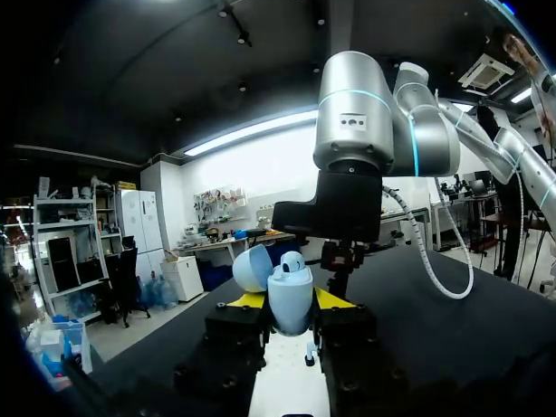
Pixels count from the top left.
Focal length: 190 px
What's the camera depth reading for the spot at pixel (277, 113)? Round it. 2.8 m
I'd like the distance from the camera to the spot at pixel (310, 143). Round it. 3.2 m
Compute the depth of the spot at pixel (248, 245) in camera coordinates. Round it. 2.7 m
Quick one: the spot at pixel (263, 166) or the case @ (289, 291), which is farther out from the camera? The spot at pixel (263, 166)
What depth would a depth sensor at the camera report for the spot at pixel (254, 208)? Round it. 3.3 m
